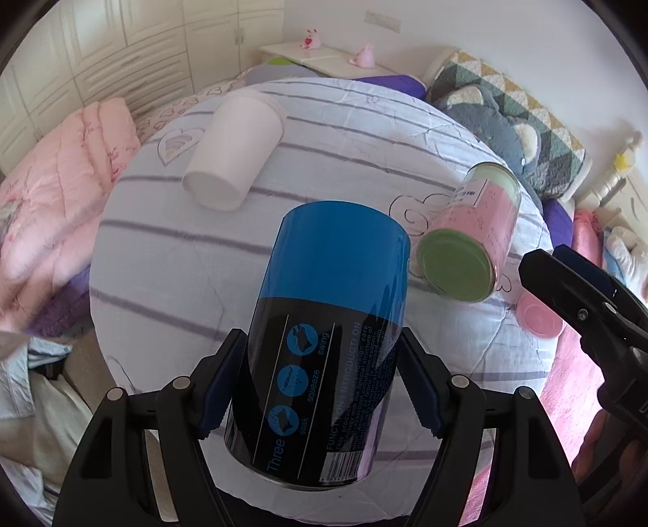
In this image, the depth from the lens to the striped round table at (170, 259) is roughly 6.7 in.
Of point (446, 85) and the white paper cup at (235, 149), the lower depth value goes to the white paper cup at (235, 149).
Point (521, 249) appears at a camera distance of 8.6 in.
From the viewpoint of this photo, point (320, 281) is 3.4 in away.
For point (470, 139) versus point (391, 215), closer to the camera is point (391, 215).
